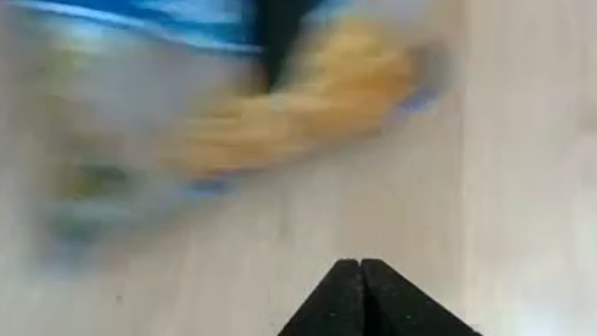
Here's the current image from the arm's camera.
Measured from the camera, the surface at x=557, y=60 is 0.24 meters away.
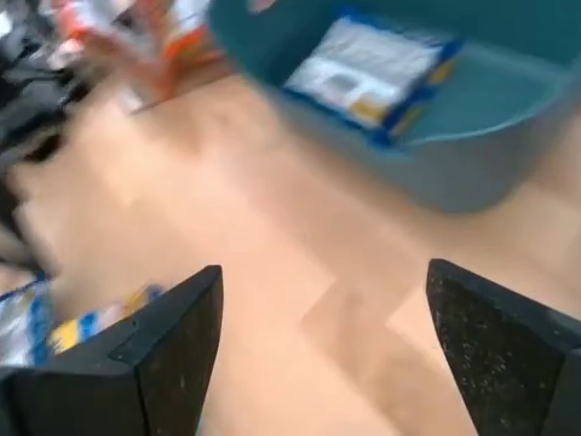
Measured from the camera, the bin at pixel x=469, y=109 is 0.32 meters away.
